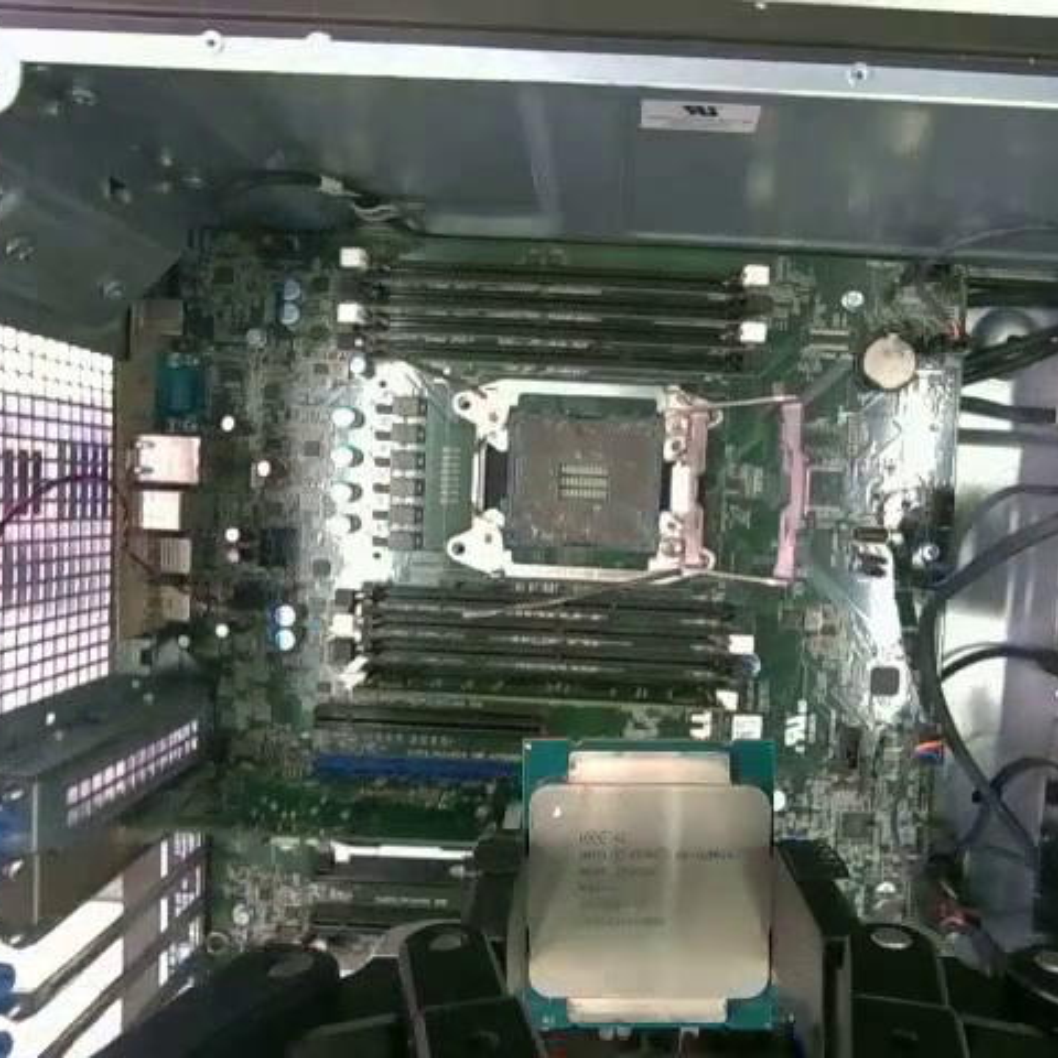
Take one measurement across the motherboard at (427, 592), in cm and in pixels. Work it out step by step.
Physical size: about 28.9 cm
Edges: (139, 589), (893, 599)
Apparent size = sqrt((893 - 139)^2 + (599 - 589)^2) = 754 px
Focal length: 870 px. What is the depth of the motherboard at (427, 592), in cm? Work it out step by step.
Depth = focal length * physical size / apparent size = 870 * 28.9 / 754 = 33.3 cm
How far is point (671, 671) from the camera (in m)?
0.34
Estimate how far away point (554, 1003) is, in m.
0.15
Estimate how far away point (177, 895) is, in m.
0.32
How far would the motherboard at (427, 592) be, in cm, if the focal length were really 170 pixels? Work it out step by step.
Depth = focal length * physical size / apparent size = 170 * 28.9 / 754 = 6.5 cm
